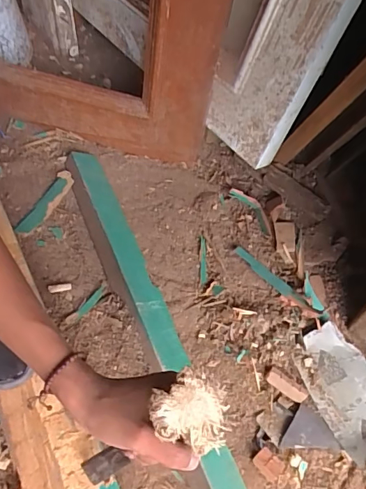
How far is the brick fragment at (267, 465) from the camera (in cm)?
52.6
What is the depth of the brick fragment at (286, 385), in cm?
57.5
